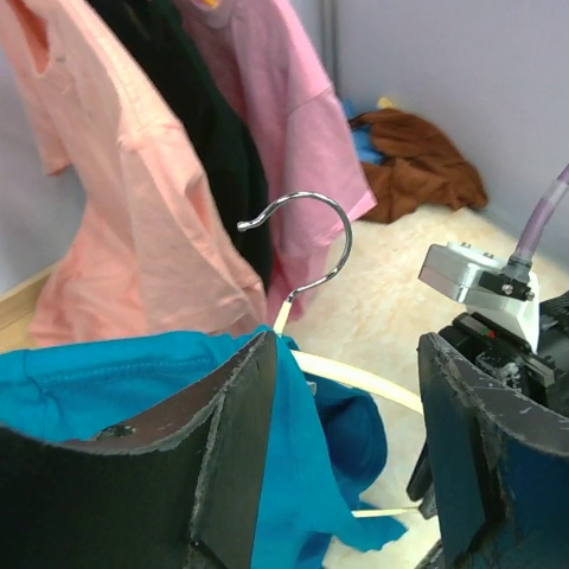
Along the tool axis, the shirt seen at (152,263) sits beyond the tool tip by 18.1 cm.
